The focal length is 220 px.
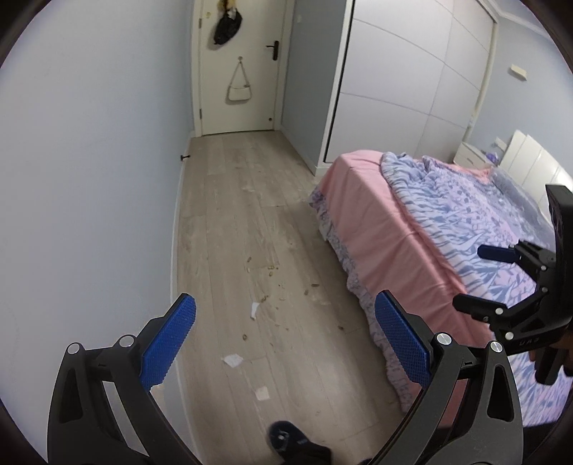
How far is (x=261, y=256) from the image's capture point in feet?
3.478

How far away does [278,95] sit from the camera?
1903 millimetres

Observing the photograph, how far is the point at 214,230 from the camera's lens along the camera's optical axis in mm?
1142

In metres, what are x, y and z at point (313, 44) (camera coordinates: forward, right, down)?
(1.162, 0.209, -1.365)

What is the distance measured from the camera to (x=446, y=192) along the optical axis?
77.8cm

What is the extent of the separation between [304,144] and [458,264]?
150.4 cm

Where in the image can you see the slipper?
[286, 440]

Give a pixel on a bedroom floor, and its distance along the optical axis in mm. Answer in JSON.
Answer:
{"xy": [229, 222], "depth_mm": 1195}

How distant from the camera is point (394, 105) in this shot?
1.299 meters

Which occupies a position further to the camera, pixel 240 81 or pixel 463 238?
pixel 240 81

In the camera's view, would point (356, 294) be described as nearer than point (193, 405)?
No

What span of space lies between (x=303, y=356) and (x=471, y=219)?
0.900 meters

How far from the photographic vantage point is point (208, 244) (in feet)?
3.517

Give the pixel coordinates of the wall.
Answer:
(89,179)

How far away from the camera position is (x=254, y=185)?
1.443 m

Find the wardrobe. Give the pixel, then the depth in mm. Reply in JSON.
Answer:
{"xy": [404, 89], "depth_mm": 1206}

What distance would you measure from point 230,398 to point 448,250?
0.861m

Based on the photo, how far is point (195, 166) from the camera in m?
1.569

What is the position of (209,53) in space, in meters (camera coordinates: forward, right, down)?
(1.370, -0.661, -1.567)

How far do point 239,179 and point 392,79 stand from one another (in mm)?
1329
